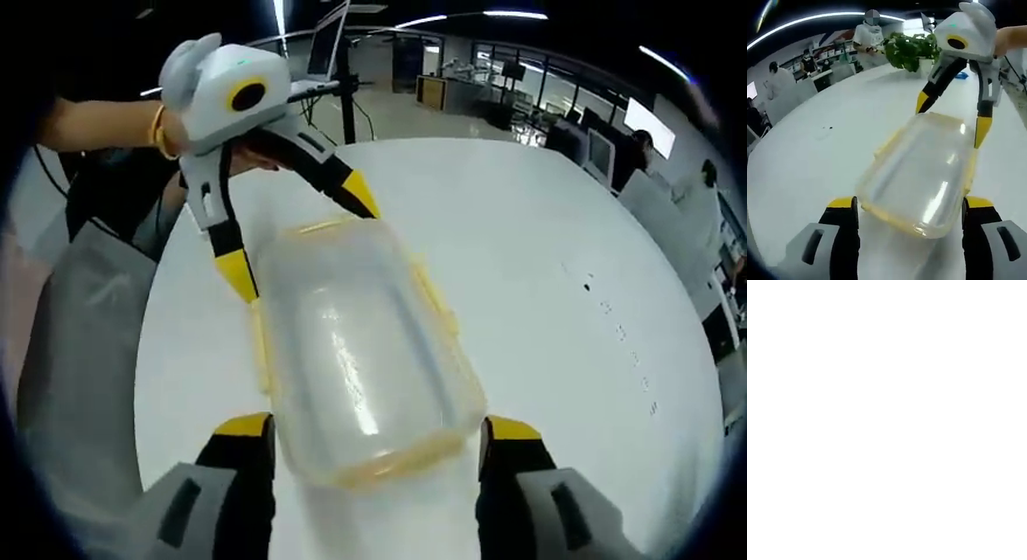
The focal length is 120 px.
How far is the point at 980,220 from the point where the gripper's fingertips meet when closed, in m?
0.082

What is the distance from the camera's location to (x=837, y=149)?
0.931ft

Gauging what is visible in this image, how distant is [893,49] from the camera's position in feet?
1.738

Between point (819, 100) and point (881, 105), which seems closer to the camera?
point (881, 105)

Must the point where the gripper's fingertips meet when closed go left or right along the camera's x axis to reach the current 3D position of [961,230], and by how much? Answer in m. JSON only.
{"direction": "right", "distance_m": 0.075}

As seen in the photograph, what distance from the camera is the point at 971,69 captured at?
5.70 inches

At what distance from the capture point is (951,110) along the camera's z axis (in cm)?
32.9

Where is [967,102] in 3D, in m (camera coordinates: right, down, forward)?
(0.279, -0.134, 0.354)

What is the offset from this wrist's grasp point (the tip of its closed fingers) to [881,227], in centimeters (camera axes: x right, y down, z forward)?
(-3.4, 7.4, 2.2)

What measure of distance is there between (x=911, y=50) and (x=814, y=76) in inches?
142.26

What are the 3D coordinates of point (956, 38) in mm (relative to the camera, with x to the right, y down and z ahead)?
(73, -121, 91)

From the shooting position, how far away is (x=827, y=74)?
2.486 meters

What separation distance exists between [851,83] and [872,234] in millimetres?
815

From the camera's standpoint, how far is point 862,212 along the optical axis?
166mm

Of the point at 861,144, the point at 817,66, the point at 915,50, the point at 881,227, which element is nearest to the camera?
the point at 881,227

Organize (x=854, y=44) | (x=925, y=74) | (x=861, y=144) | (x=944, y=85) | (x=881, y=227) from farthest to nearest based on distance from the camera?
(x=854, y=44) → (x=925, y=74) → (x=861, y=144) → (x=944, y=85) → (x=881, y=227)

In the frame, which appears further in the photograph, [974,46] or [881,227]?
[881,227]

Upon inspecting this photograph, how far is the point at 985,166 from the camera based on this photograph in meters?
0.176

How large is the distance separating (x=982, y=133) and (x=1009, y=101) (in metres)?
0.530

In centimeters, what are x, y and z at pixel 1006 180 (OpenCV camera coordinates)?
(21.7, 7.8, 13.8)

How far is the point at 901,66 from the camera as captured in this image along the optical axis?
63.3 centimetres

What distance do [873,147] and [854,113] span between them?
0.616 feet

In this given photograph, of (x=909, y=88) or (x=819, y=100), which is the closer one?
(x=909, y=88)

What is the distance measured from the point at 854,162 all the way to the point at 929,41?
678mm

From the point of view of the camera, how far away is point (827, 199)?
188 millimetres

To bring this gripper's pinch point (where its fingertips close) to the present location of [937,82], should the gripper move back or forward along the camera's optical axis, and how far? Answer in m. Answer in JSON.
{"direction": "forward", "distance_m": 0.052}

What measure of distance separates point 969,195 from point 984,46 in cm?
21.4
